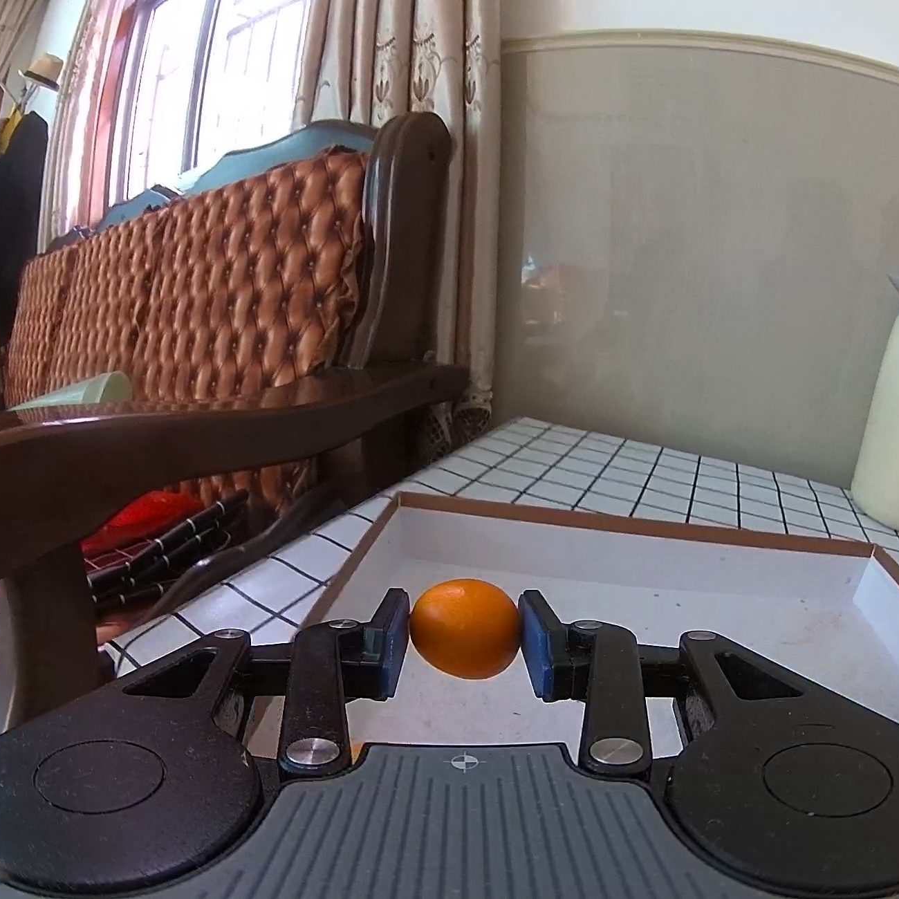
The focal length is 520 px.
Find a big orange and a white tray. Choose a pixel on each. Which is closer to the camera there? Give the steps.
Big orange: at (463, 622), depth ≈ 13.4 cm
White tray: at (820, 606), depth ≈ 28.1 cm
Compare the depths: 13.4 < 28.1
Closer to the camera: big orange
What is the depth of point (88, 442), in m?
0.236
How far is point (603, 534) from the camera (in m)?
0.297
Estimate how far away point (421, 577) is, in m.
0.301
